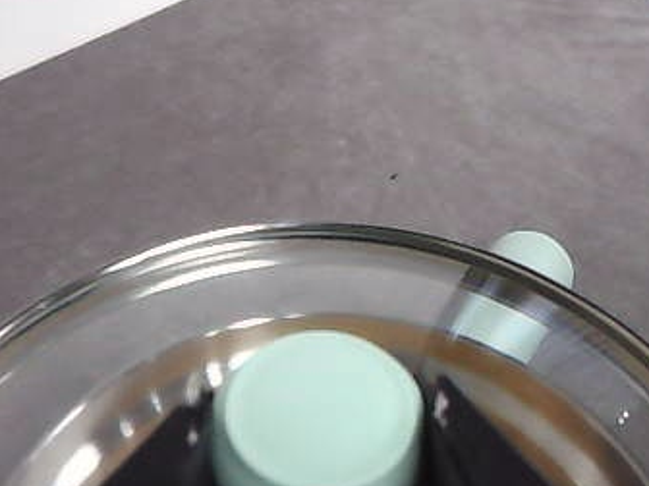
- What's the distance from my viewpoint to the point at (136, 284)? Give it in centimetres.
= 18.3
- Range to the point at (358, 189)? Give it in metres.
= 0.542
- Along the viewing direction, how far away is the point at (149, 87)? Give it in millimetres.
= 629
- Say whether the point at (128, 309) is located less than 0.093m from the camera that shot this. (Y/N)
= N
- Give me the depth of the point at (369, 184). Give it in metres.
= 0.546
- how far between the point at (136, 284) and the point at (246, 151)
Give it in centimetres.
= 39.4
